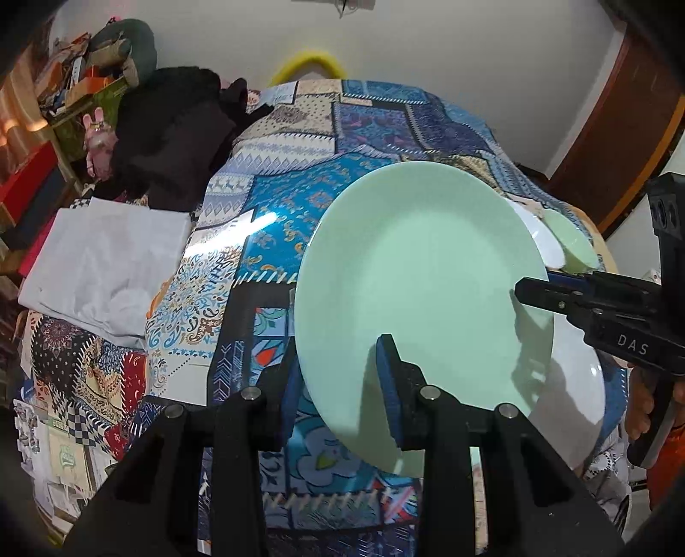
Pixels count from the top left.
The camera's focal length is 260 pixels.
> Okay, the point at column 348, row 396 versus the point at column 472, row 101: which one's closer to the camera?
The point at column 348, row 396
> The point at column 360, row 154 — depth? No need to be exact.
393 mm
> Which is the more faraway one, the point at column 491, row 297 or the point at column 468, row 83?
The point at column 468, row 83
> Tell me: the point at column 338, row 191 or the point at column 305, row 318, which is nearer the camera?
The point at column 305, row 318
